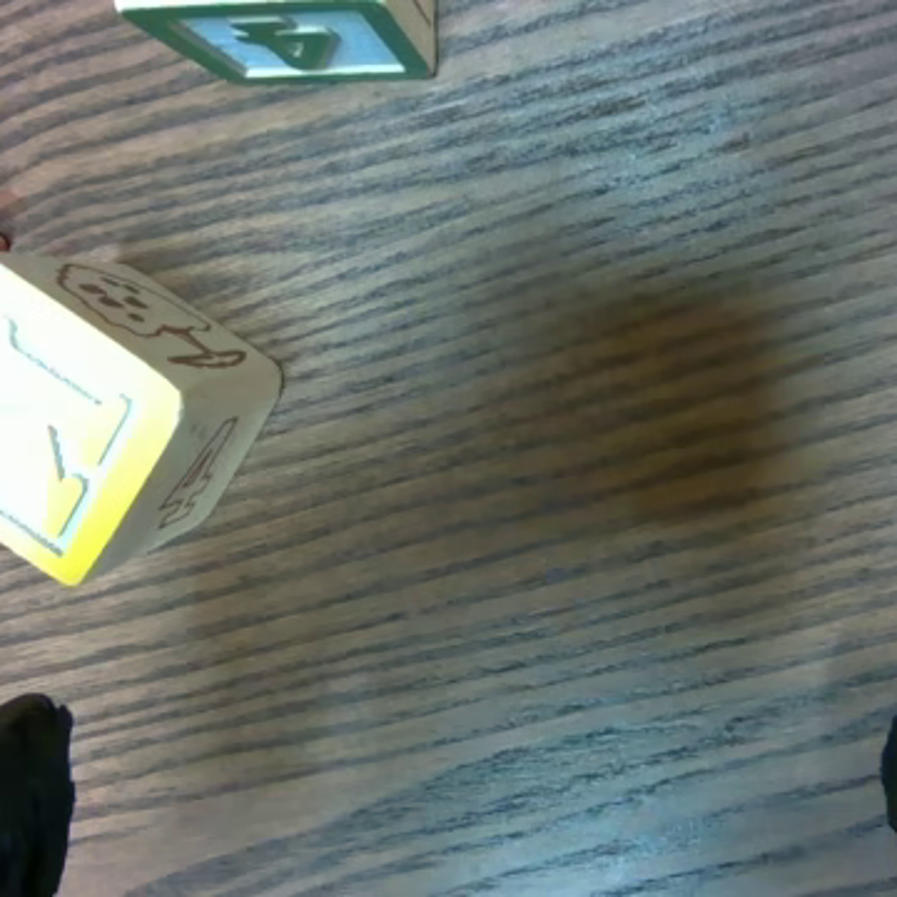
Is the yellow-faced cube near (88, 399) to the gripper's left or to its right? Left.
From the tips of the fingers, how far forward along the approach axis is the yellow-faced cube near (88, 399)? 1.4cm.
